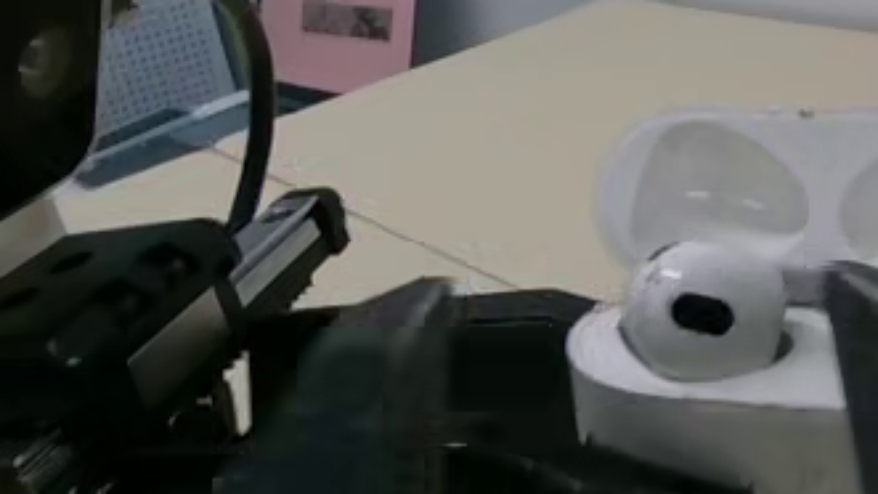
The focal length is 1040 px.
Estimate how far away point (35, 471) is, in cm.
12.1
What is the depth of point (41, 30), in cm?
12.9
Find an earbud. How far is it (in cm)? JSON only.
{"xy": [706, 304], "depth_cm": 11.4}
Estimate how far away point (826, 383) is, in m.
0.110
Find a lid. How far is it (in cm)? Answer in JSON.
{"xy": [807, 187], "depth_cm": 12.2}
